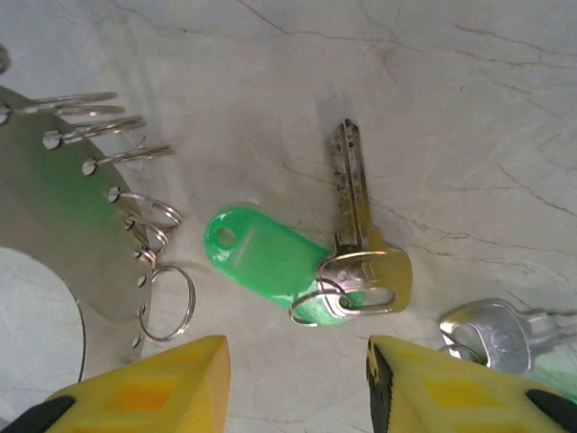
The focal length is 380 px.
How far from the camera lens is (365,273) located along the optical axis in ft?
0.334

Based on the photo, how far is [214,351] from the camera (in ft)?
0.266

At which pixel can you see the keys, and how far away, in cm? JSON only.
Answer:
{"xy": [372, 270], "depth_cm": 10.1}

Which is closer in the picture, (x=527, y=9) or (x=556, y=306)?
(x=527, y=9)

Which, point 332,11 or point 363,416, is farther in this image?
point 363,416

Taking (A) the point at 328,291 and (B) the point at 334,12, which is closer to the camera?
(B) the point at 334,12

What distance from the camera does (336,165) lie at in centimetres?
9.4

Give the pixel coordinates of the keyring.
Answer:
[47,203]

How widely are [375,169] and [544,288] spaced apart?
0.169 feet

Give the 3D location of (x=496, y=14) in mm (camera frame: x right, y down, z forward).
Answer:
(41, -40, 73)

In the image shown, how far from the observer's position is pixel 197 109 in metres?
0.097

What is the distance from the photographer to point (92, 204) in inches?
3.99

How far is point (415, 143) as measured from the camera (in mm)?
87

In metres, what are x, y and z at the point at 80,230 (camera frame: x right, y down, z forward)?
(-0.055, 0.004, 0.099)

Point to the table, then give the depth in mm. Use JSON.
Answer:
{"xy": [467, 97], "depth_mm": 80}

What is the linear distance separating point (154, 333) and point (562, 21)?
0.144 meters

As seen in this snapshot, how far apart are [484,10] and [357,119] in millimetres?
33

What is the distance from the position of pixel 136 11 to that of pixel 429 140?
0.254 feet

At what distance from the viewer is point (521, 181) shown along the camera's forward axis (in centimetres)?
8.4

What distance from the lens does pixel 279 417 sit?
0.136 metres
